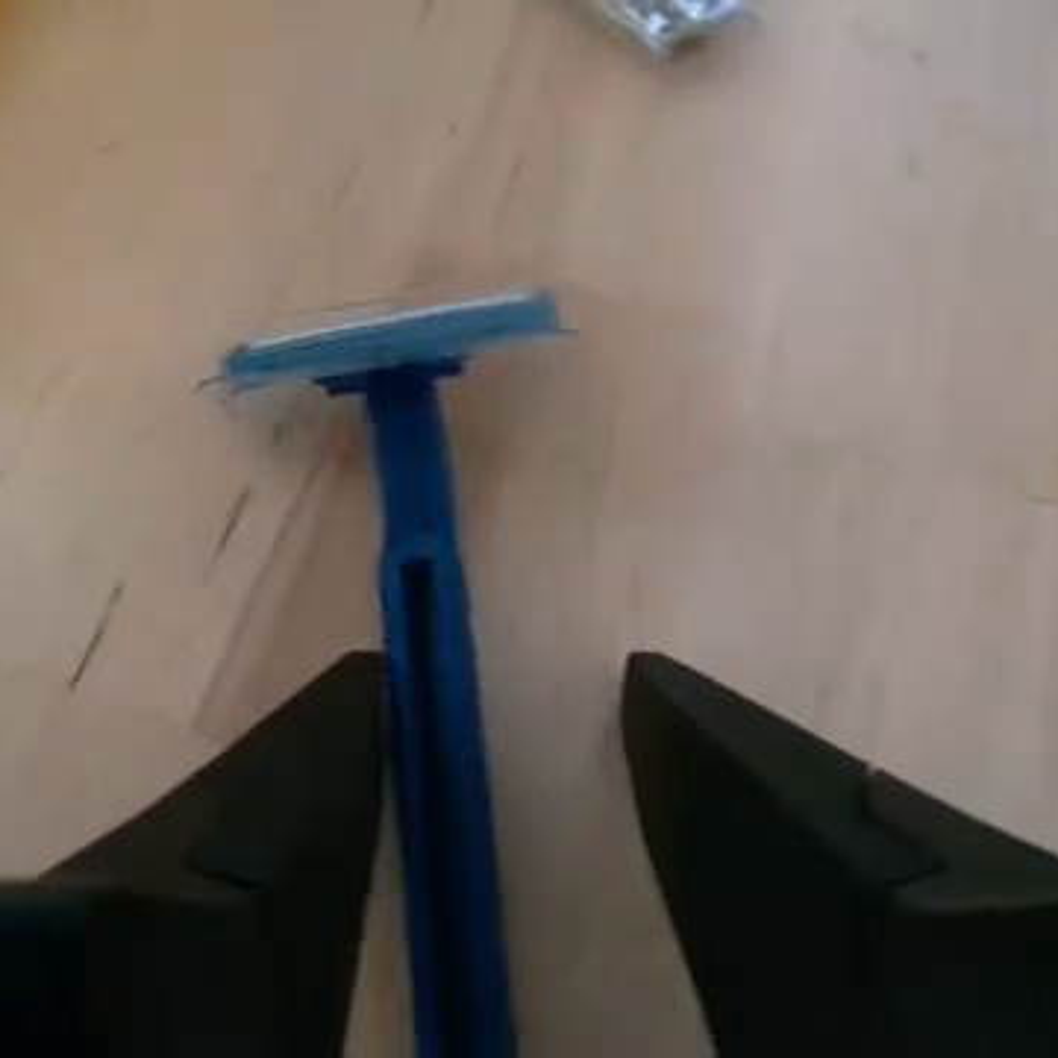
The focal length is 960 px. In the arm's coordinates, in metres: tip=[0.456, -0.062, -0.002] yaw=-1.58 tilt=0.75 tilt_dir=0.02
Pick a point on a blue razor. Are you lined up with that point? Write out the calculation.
Blue razor: pixel (421, 559)
Where the gripper would land if lowered vertically: (509, 704)
Offset right in the image: about -0.010 m
Offset up in the image: about 0.015 m
Image right, in the arm's axes = (cos(yaw), sin(yaw)) = (cos(-1.58), sin(-1.58)) = (-0.009, -1.000)
Image up, in the arm's axes = (-sin(yaw), cos(yaw)) = (1.000, -0.009)
Move = offset right * image right + offset up * image up = -0.010 * (-0.009, -1.000) + 0.015 * (1.000, -0.009) = (0.015, 0.010) m
New position = tip + move = (0.456, -0.062) + (0.015, 0.010) = (0.471, -0.052) m
Length of the move = sqrt(0.015^2 + 0.010^2) = 0.018 m
Lined up (within 0.02 m)? 0.018 < 0.02, so yes
